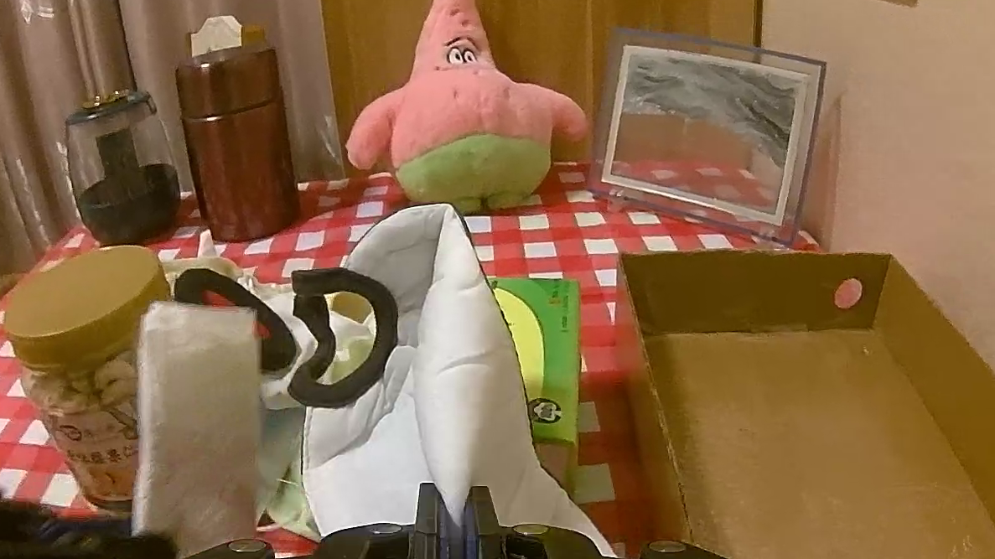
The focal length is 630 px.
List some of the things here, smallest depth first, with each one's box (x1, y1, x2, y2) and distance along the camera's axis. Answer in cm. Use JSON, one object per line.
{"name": "plastic jar", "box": [4, 246, 169, 513], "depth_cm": 25.3}
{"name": "green box", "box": [490, 277, 580, 493], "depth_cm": 31.0}
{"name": "picture frame", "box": [590, 28, 827, 246], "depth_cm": 52.6}
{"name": "brown metal canister", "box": [176, 43, 299, 241], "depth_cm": 56.6}
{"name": "glass coffee pot", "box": [66, 90, 180, 246], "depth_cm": 62.3}

